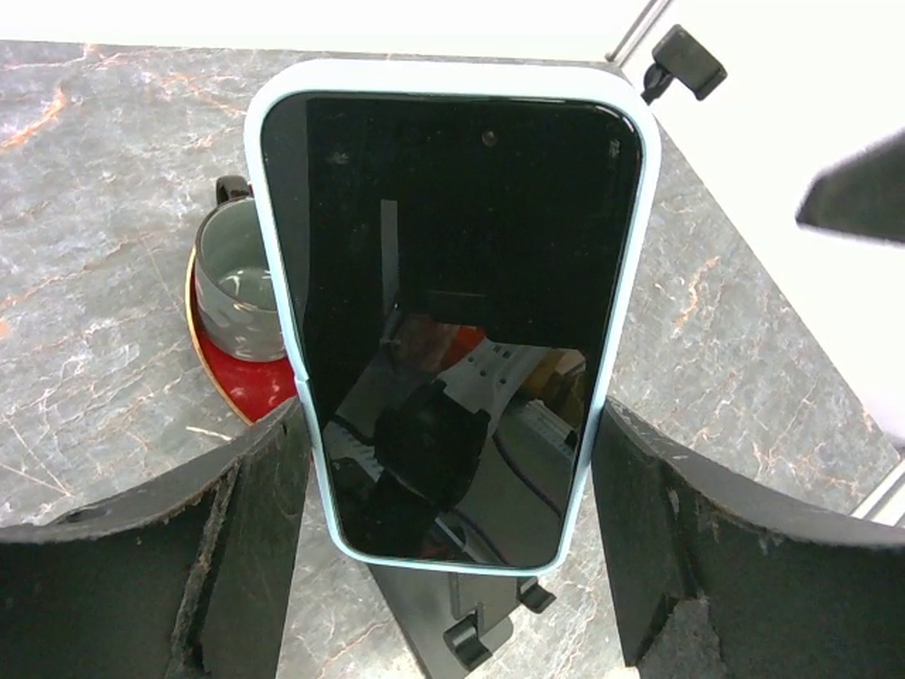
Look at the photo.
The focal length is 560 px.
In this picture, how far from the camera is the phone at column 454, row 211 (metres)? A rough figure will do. about 0.11 m
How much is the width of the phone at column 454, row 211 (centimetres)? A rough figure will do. about 7 cm
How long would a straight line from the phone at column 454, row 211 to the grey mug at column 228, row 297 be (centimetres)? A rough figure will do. about 26 cm
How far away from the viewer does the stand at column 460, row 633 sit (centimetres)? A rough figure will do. about 31 cm
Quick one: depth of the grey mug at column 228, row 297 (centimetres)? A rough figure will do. about 33 cm
